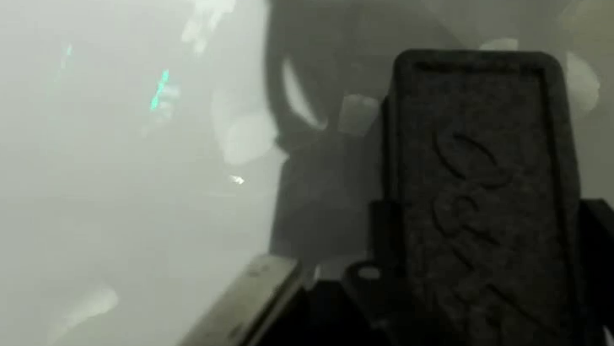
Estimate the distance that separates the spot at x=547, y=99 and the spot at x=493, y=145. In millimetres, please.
approx 22 mm
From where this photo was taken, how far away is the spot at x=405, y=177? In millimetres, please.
I'd estimate 153 mm.
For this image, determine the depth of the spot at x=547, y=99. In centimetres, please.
The depth is 16.3 cm.
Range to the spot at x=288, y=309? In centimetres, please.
The camera is 11.2 cm from the spot at x=288, y=309.
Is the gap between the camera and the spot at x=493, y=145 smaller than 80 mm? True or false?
False
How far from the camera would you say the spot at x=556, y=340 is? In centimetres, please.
Somewhere near 13.4 cm.
